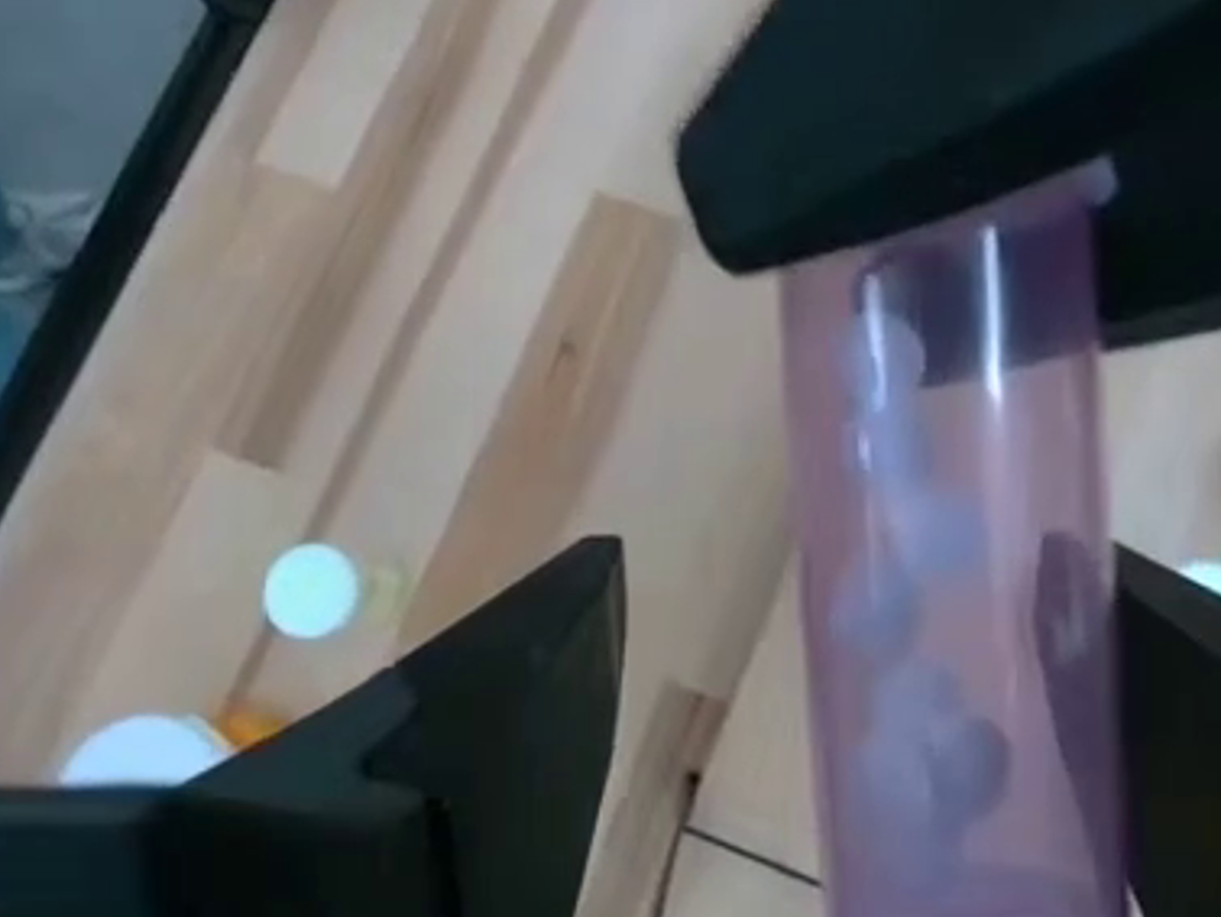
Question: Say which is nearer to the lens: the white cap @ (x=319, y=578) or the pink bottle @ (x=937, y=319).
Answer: the pink bottle

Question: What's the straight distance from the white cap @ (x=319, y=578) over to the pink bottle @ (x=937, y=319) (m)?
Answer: 0.263 m

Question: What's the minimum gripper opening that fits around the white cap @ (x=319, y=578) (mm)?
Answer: 28 mm

